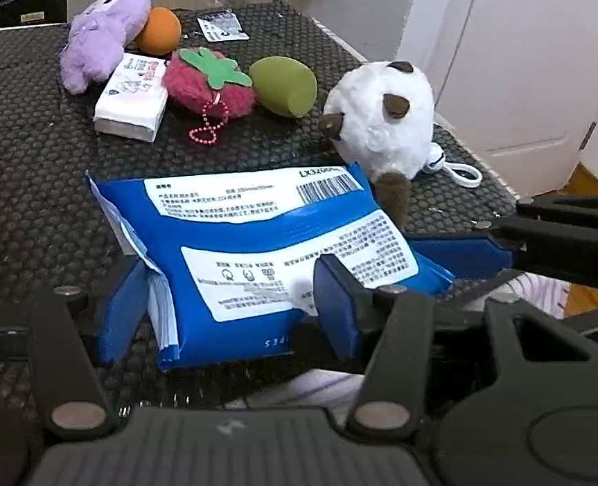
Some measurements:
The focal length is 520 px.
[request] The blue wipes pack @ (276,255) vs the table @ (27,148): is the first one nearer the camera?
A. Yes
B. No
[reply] A
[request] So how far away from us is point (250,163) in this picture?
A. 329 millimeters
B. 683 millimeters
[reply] A
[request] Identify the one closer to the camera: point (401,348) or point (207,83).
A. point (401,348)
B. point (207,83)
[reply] A
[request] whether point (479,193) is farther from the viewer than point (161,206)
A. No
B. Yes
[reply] B
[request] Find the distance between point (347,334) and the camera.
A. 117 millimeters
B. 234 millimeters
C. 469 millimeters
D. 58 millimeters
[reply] A
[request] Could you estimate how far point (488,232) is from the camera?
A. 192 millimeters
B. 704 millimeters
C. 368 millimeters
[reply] A
